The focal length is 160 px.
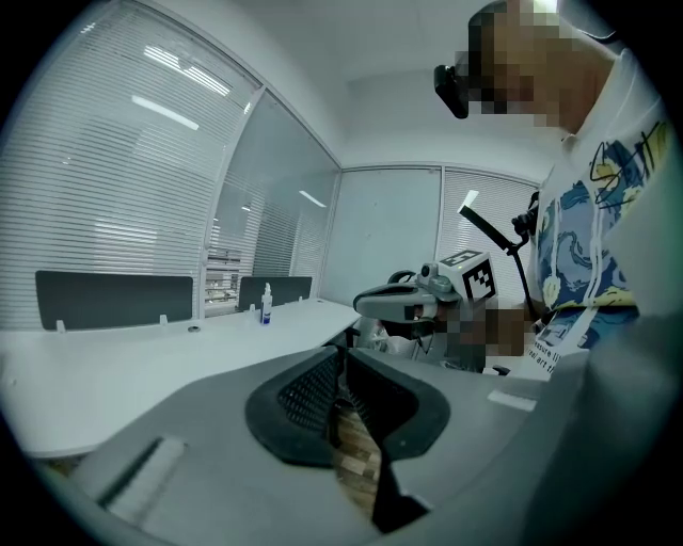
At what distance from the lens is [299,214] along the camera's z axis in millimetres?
1362

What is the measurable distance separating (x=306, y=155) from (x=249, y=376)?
1.662 metres

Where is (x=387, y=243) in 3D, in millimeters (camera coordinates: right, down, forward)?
(466, -263, 1573)

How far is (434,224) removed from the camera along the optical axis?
1.389 m

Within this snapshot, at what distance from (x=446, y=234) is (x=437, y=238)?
10.2cm

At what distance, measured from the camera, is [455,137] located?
4.240 ft

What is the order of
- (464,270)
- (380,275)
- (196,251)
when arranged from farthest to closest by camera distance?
(380,275) → (196,251) → (464,270)

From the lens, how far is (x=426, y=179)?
1.426 meters

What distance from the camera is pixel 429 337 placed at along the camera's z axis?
197 millimetres

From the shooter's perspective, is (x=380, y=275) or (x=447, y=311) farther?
(x=380, y=275)

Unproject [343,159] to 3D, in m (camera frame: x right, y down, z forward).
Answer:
(0.019, -1.411, 1.820)

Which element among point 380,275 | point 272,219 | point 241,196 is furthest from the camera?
point 380,275

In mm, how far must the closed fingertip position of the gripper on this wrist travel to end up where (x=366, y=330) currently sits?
1398

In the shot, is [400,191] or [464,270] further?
[400,191]

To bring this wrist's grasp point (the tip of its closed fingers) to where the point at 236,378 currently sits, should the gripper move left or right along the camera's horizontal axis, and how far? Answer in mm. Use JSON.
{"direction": "left", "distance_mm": 57}

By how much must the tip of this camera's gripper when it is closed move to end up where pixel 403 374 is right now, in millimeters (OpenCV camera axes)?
(22, -2, -43)

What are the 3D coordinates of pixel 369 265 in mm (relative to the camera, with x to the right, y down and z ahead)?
(290, -49, 1640)

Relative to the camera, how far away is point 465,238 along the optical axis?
1.265 m

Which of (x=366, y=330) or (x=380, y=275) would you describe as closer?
(x=366, y=330)

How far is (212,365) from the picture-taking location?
463 millimetres

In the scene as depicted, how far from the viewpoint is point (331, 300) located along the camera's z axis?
1796 mm

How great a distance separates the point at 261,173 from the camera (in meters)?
0.945

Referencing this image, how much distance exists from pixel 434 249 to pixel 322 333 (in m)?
1.233

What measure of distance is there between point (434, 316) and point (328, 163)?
1.883m

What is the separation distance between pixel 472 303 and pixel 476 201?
171.7 centimetres

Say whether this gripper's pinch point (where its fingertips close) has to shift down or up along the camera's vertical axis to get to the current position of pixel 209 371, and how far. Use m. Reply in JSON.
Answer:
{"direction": "down", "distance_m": 0.318}

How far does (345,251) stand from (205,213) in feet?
4.336
